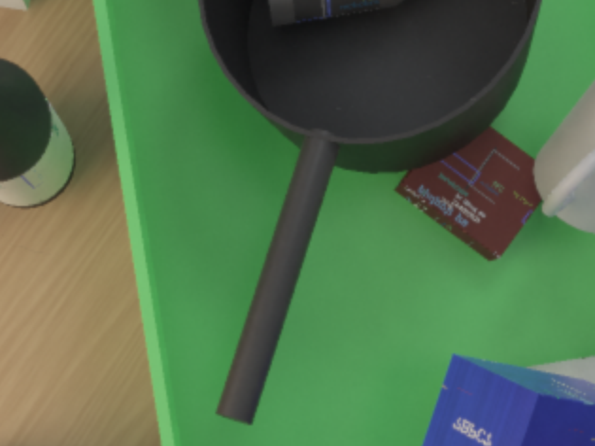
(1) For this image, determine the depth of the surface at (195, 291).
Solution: 0.720 m
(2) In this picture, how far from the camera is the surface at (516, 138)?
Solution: 0.753 m
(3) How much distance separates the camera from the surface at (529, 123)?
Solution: 0.756 m
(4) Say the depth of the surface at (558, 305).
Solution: 0.743 m
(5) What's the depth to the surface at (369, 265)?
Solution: 0.733 m
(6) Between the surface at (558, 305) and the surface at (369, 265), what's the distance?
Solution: 0.136 m
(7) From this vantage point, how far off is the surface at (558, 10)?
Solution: 0.767 m
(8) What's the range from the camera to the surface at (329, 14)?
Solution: 0.696 m
